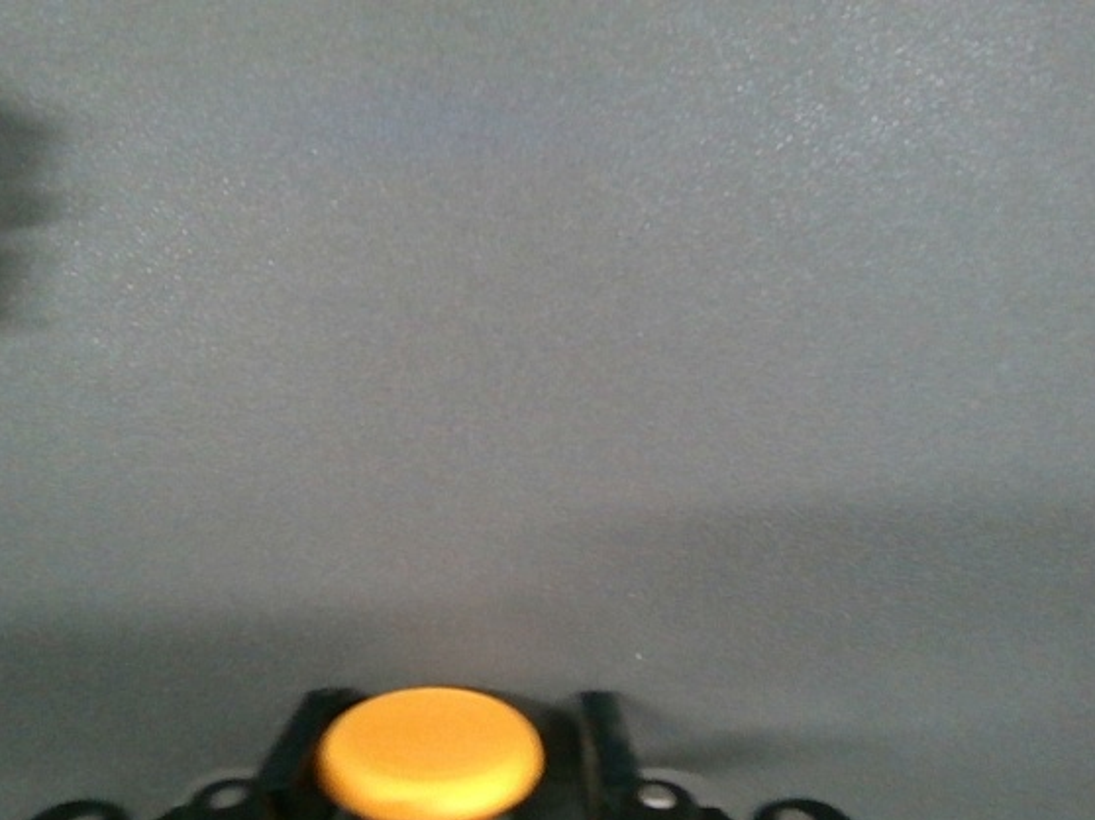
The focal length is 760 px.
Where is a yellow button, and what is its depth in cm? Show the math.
Location: (428, 760)
Opposite edges: (318, 762), (542, 762)
Apparent size = 542 - 318 = 224 px
Physical size: about 4.0 cm
Distance from the camera = focal length * physical size / apparent size = 760 * 4.0 / 224 = 13.6 cm
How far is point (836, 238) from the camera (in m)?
0.143
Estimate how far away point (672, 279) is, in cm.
14.5
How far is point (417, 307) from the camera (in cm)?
14.7
